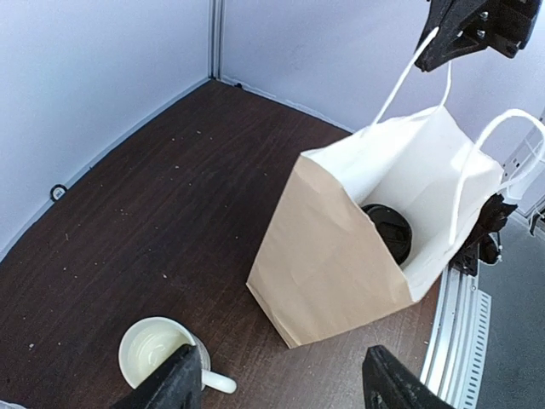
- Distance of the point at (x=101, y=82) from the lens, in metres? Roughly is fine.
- Somewhere near 0.46 m.
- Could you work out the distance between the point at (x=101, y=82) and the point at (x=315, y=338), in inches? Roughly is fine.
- Best guess: 23 in.
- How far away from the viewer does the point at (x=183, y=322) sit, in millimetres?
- Somewhere near 361 mm.
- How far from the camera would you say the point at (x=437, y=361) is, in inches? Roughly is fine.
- Roughly 14 in from the viewpoint.
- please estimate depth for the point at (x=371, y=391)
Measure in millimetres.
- The depth is 82 mm.
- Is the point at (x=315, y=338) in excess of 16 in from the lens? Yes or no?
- No.
